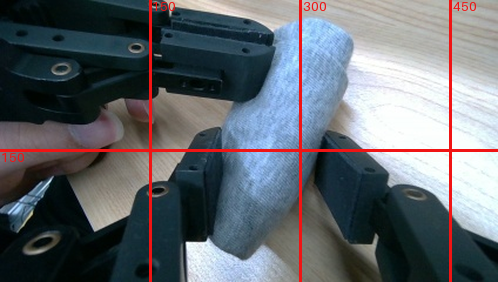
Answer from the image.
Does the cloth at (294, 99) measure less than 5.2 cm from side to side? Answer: Yes.
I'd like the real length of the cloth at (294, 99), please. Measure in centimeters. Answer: 8.0
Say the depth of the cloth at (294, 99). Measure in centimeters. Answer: 8.0
